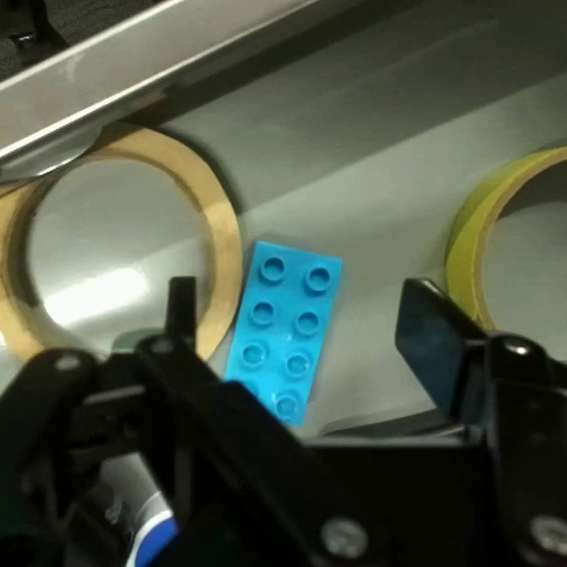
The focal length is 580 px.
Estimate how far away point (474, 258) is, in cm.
23.2
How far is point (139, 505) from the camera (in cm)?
26.3
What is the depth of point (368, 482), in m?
0.086
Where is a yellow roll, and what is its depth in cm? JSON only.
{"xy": [465, 228], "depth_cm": 24.3}
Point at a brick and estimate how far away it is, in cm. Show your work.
Location: (286, 322)
Opposite edges: (235, 322), (323, 344)
Size in pixels = √((323 − 235)² + (344 − 322)²) = 91 px
Actual size ≈ 4.0 cm
Depth = focal length × actual size ÷ size in pixels = 580 × 4.0 ÷ 91 = 25.5 cm
